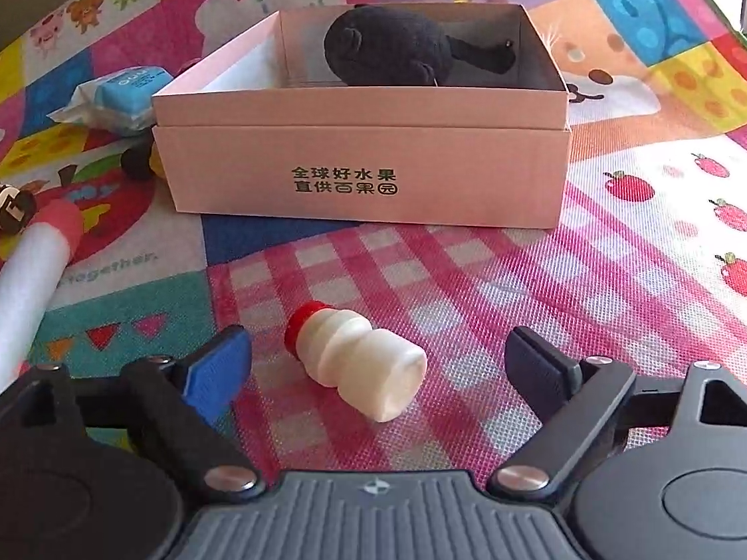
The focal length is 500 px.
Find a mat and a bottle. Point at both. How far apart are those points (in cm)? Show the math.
Mat: pixel (668, 246), depth: about 20.4 cm
Bottle: pixel (359, 369), depth: about 14.1 cm
Gap across the image: about 14.6 cm
Depth gap = 20.4 - 14.1 = 6.3 cm
Total distance = sqrt(gap across the image^2 + depth gap^2) = sqrt(14.6^2 + 6.3^2) = 15.9 cm
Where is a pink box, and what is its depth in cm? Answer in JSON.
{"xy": [363, 167], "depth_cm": 21.8}
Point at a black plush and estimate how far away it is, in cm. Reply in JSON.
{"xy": [393, 47], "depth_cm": 30.4}
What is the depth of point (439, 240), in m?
0.222
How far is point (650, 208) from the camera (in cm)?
23.2
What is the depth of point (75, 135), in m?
0.378
